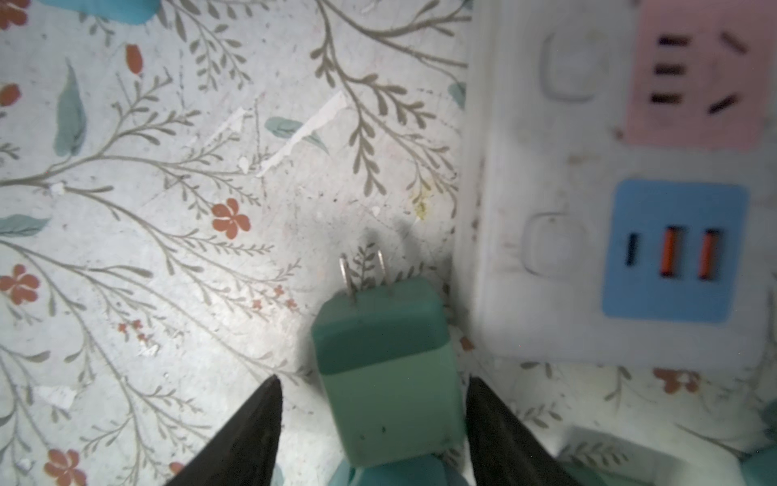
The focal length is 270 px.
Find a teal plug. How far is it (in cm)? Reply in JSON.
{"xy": [381, 339], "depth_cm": 8.0}
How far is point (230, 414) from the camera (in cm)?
11.0
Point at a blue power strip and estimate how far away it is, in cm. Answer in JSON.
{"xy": [657, 287], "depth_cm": 7.2}
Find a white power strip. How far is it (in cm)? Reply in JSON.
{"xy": [616, 250], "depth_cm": 7.1}
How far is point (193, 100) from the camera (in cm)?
9.9
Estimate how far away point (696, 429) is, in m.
0.107
